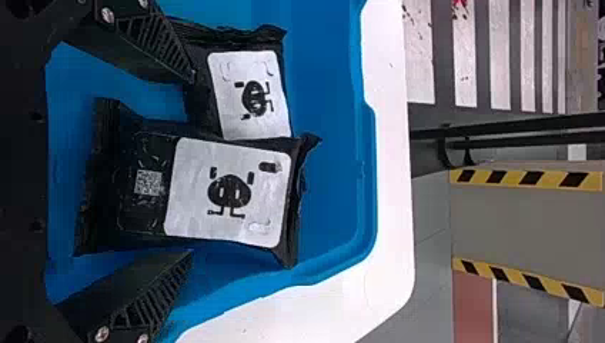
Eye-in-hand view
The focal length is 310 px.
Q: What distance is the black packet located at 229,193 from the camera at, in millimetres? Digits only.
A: 172
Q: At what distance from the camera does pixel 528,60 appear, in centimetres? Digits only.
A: 353.0
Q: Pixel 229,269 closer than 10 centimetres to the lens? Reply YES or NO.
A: NO.
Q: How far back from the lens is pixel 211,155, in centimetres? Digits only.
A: 17.1
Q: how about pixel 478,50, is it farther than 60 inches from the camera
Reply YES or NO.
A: YES.
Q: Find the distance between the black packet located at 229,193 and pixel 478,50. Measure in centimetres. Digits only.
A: 298.5
